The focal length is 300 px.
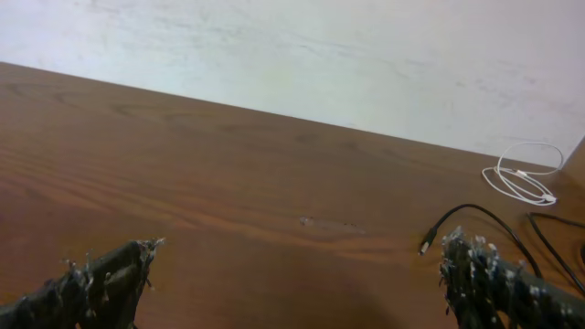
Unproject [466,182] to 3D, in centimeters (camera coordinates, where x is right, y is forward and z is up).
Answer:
(30.3, 50.5, -3.3)

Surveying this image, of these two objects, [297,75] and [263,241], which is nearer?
[263,241]

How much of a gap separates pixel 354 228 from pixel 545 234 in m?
0.290

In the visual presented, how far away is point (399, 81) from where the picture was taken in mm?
566

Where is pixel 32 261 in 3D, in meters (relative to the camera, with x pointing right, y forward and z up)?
(-0.227, 0.259, -0.087)

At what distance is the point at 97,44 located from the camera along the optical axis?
22.78 inches

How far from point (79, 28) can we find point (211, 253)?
0.552 m

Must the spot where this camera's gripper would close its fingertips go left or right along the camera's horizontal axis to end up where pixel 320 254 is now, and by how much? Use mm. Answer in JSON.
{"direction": "right", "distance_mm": 33}

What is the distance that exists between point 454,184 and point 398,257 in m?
0.236

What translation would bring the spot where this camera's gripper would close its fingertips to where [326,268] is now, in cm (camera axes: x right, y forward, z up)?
(3.8, 21.0, -7.3)

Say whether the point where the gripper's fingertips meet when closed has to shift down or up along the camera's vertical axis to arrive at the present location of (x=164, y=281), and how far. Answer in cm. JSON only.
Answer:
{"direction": "down", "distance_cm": 7.1}

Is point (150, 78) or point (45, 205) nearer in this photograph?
point (45, 205)

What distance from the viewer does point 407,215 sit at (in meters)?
0.401

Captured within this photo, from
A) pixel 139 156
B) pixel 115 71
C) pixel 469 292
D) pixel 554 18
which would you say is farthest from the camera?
pixel 115 71

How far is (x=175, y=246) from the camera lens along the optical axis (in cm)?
29.7

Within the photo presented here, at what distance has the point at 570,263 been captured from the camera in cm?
37.2

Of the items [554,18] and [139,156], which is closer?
[139,156]

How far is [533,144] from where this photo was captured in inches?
23.83

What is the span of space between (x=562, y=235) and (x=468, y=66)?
1.024ft

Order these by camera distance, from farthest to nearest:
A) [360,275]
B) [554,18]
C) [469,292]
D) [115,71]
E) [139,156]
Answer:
[115,71] > [554,18] > [139,156] > [360,275] > [469,292]

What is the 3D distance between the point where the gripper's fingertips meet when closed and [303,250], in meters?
0.233

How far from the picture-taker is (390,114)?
23.61 inches

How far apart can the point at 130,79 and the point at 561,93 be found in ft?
2.766

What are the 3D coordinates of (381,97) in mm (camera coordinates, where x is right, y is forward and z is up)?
(181, 583, 130)

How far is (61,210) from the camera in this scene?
0.311 metres

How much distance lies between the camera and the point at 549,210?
472 millimetres

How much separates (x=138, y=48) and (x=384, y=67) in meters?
0.476
